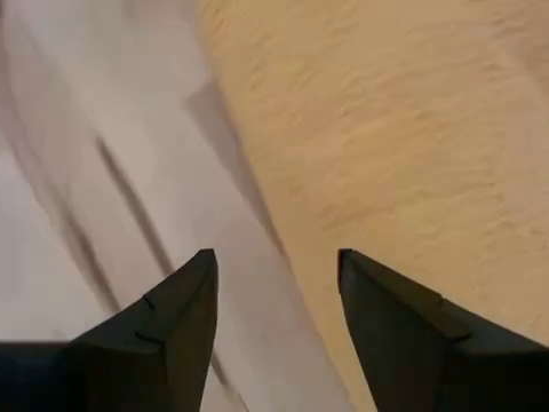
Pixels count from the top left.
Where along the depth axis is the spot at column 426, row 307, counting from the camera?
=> 2.8 inches
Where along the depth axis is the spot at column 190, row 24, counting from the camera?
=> 6.9 inches
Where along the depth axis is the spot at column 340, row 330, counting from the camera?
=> 6.5 inches
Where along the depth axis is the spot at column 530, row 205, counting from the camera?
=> 6.7 inches
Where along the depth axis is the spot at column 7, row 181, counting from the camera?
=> 6.7 inches
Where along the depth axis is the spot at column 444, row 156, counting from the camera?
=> 6.7 inches
